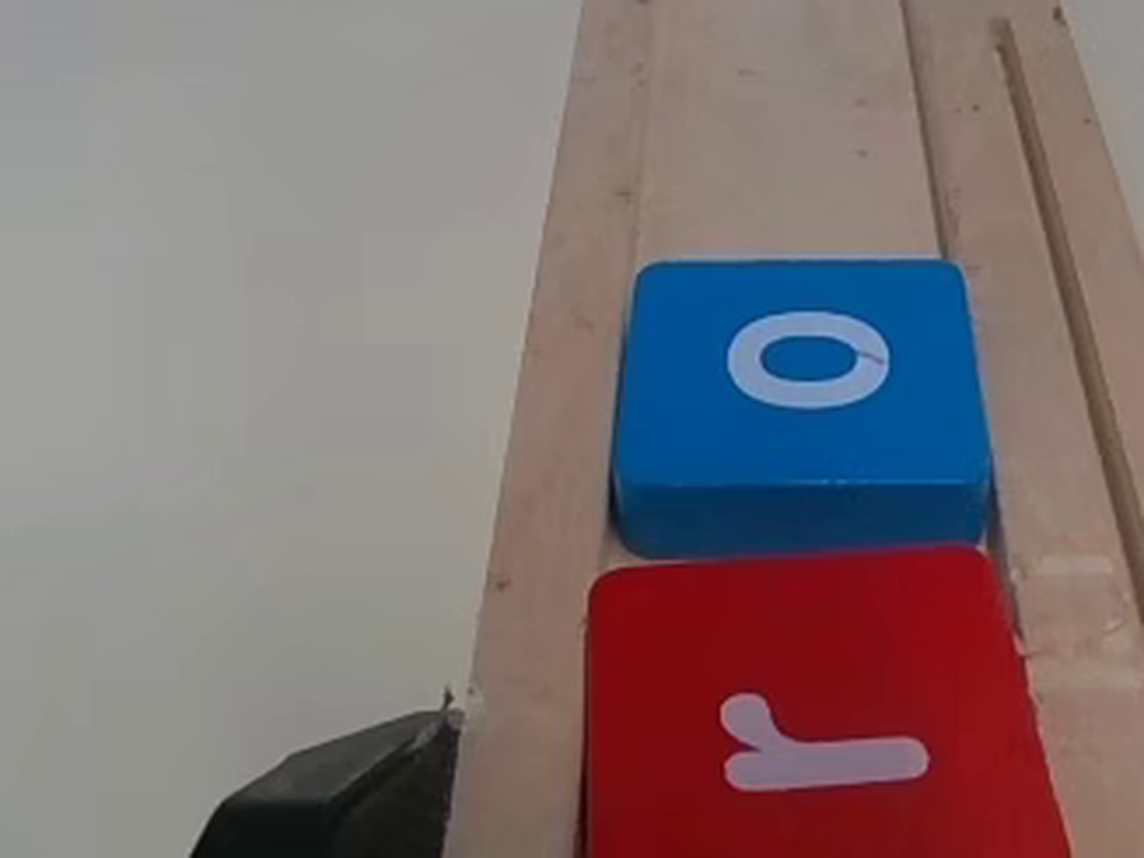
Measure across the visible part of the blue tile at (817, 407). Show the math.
Real size ≈ 3.0 cm
Endpoints: (619, 411), (979, 404)
Size in pixels = √((979 − 619)² + (411 − 404)²) = 360 px
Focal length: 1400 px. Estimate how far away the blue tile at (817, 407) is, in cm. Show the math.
Depth = focal length × real size ÷ size in pixels = 1400 × 3.0 ÷ 360 = 11.7 cm
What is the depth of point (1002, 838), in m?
0.09
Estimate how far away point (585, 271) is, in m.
0.14
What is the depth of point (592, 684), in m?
0.10
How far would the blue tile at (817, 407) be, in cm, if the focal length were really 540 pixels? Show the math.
Depth = focal length × real size ÷ size in pixels = 540 × 3.0 ÷ 360 = 4.5 cm
